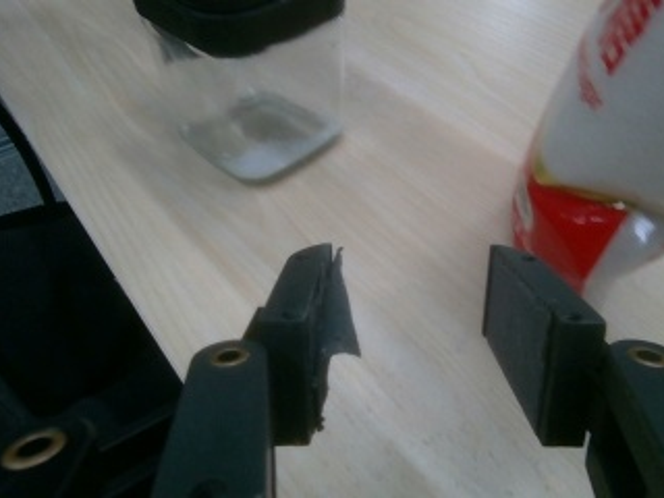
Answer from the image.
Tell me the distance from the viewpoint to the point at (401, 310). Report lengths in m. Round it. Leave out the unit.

0.18

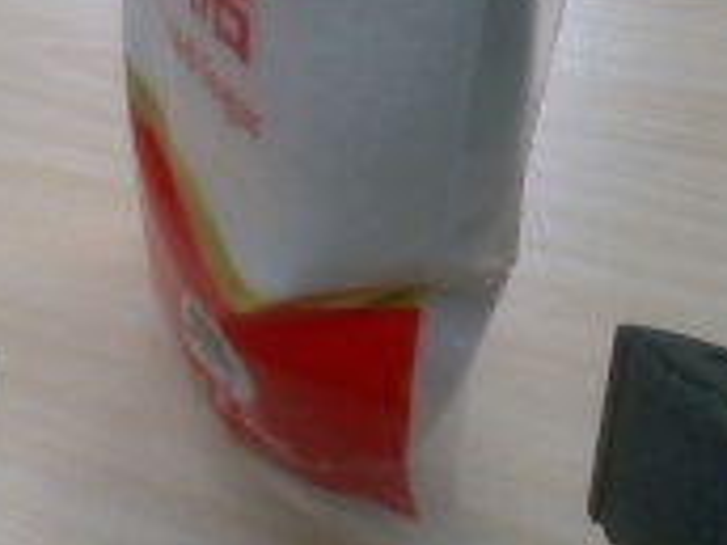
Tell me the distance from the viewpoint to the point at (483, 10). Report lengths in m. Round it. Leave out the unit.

0.10

